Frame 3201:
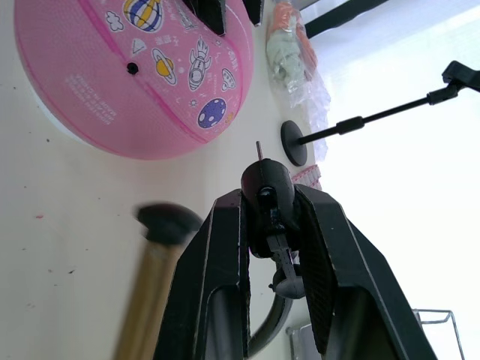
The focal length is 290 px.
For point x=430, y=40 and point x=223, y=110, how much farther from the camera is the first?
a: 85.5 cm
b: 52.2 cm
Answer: b
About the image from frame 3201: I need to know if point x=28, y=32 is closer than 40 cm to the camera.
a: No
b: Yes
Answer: b
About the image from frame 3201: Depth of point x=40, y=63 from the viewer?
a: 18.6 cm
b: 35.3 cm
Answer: a
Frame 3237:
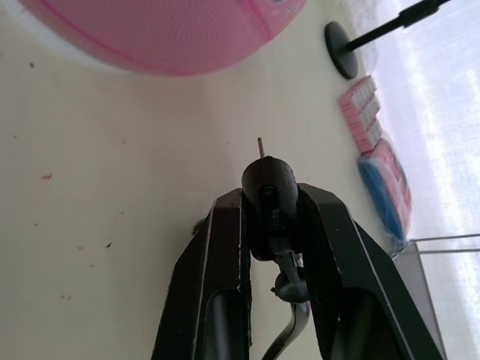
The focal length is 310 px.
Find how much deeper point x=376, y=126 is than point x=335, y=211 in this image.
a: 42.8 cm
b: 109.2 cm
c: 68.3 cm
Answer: a
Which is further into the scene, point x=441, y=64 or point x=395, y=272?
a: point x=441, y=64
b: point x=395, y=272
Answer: a
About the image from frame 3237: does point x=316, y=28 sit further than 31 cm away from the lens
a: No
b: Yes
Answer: b
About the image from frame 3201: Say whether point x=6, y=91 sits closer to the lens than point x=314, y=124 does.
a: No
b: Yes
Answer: b
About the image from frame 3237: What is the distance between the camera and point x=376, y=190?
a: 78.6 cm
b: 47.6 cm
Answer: b
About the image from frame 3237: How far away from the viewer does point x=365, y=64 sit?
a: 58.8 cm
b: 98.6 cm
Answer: a
